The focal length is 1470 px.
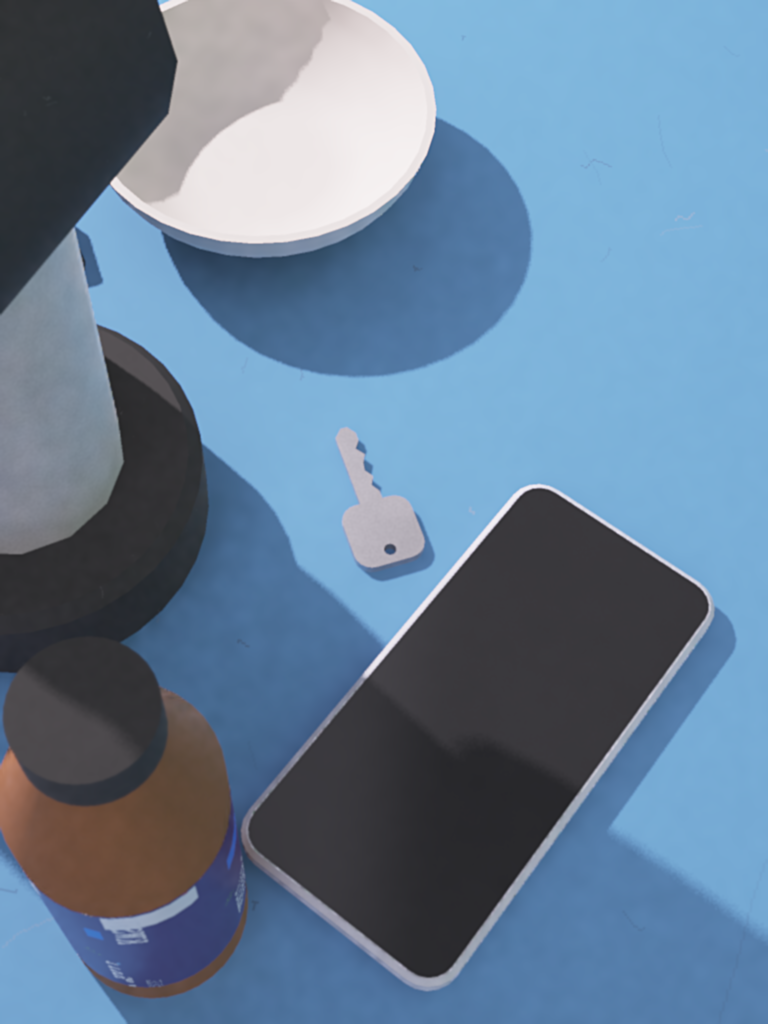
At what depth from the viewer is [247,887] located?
41.2cm

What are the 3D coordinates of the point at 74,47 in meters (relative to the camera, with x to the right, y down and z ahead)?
(-0.063, -0.094, 0.299)

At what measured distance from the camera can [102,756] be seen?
27.5cm

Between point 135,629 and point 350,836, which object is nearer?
point 350,836

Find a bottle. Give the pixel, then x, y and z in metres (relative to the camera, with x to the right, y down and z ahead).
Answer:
(122, 817), at (-0.052, 0.061, 0.292)

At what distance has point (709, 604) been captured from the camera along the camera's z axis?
1.481ft

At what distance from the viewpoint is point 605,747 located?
42.7 cm

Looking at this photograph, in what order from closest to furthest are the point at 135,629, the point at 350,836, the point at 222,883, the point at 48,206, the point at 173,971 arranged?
the point at 48,206 < the point at 222,883 < the point at 173,971 < the point at 350,836 < the point at 135,629

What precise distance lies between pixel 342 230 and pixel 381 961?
0.233 meters

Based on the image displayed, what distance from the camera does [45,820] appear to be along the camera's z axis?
11.61 inches

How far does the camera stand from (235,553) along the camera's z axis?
0.463 metres

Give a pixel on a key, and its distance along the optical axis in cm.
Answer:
[376, 516], 46.8 cm

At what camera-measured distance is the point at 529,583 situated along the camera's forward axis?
45.3 cm

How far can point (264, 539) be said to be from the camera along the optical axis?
0.466m

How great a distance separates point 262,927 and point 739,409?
0.762 feet

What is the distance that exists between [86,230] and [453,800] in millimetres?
245

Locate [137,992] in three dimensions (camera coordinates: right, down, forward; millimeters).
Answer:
(-65, 128, 391)

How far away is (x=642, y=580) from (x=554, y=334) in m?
0.101

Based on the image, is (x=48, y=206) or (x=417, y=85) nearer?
(x=48, y=206)
